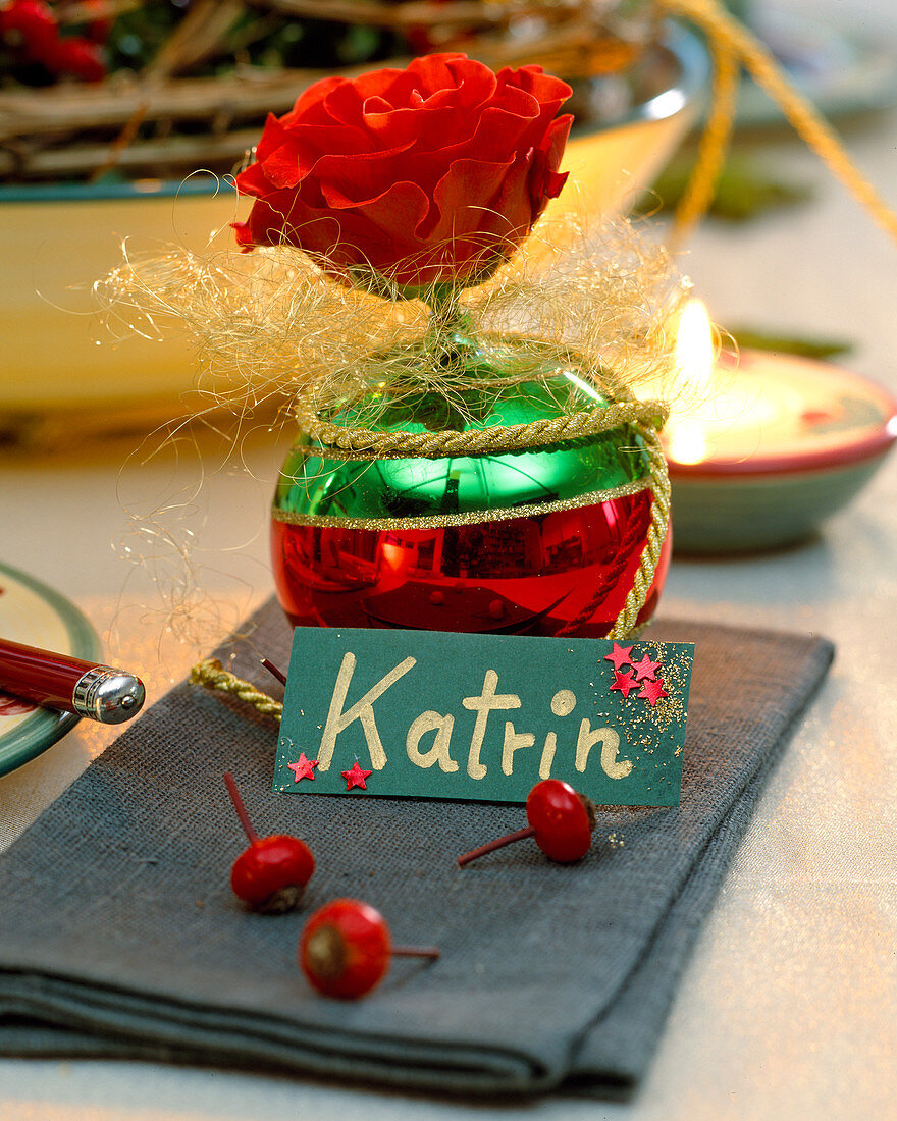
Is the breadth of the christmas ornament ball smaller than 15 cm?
yes
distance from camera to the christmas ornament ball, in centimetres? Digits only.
35.9
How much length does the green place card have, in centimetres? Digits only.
8.0
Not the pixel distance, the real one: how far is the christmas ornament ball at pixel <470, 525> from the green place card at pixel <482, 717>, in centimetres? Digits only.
3.9
